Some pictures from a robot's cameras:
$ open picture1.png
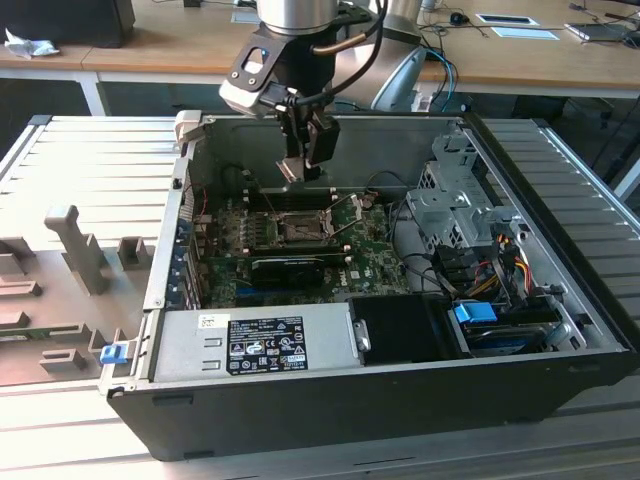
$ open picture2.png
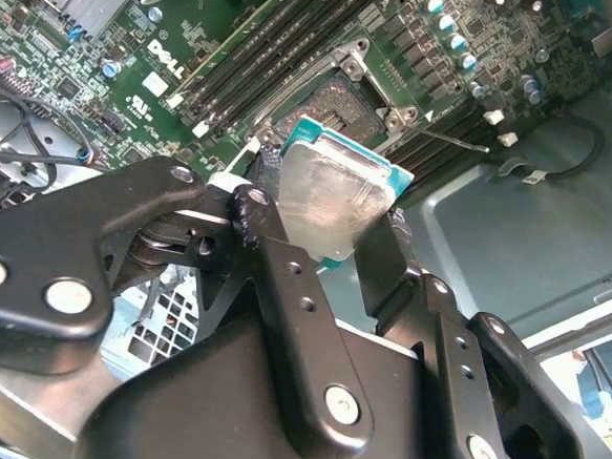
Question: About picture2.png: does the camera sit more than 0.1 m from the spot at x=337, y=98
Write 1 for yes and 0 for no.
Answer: 1

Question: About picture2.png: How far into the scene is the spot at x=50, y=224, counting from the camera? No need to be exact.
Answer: 0.07 m.

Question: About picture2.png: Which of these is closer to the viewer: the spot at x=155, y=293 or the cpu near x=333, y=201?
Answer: The cpu near x=333, y=201.

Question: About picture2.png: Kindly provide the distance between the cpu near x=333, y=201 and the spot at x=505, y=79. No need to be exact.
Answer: 0.19 m.

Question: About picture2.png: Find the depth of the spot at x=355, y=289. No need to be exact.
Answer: 0.31 m.

